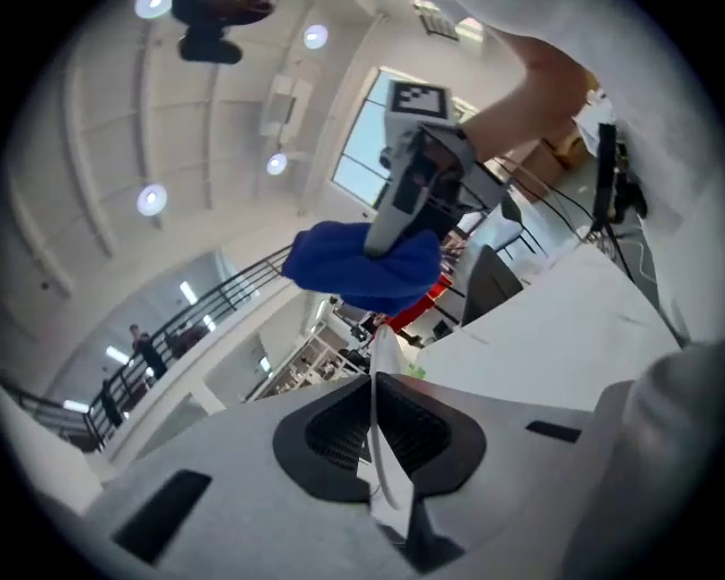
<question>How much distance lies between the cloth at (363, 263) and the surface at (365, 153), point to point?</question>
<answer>5.532 meters</answer>
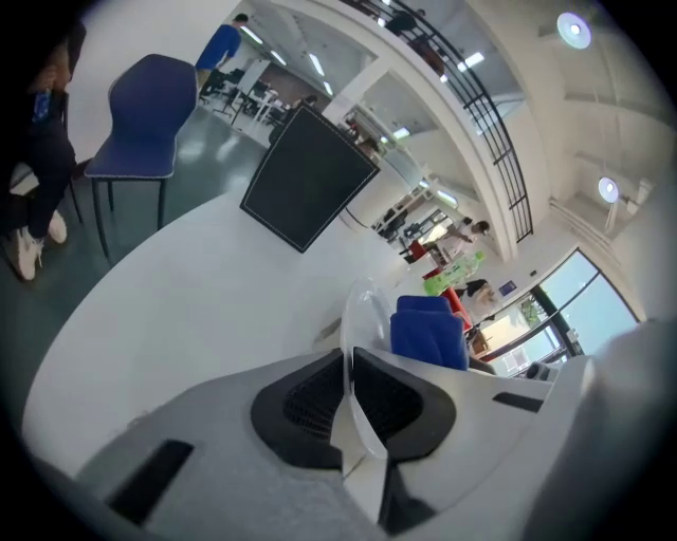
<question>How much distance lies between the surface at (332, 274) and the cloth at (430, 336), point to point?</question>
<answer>0.128 meters</answer>
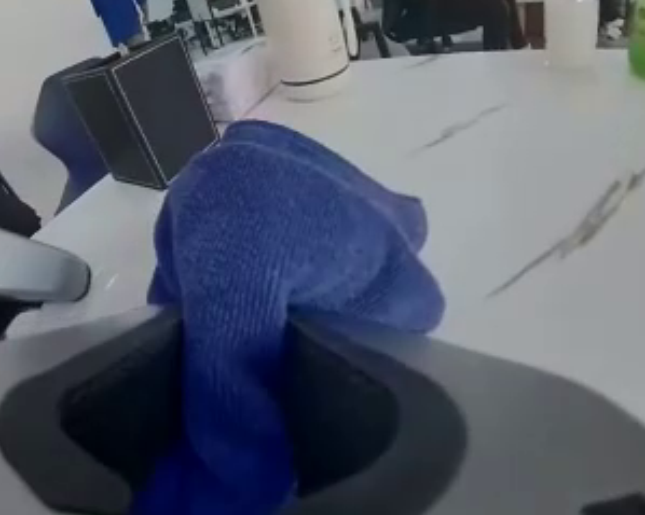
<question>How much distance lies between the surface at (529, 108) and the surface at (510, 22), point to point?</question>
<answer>1.817 meters</answer>
